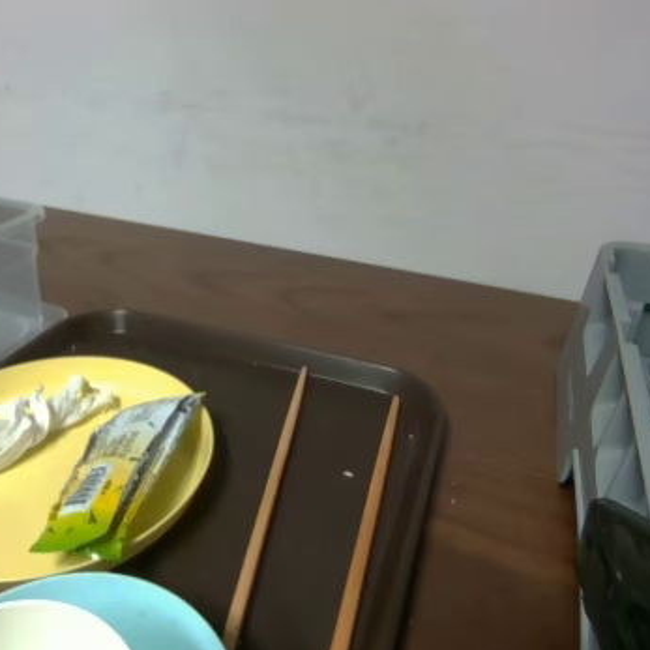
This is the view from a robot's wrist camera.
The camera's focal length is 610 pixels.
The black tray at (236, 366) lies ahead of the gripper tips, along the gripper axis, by thirty-three centimetres.
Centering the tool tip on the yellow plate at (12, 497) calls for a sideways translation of fourteen centimetres left.
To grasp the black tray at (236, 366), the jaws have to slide left.
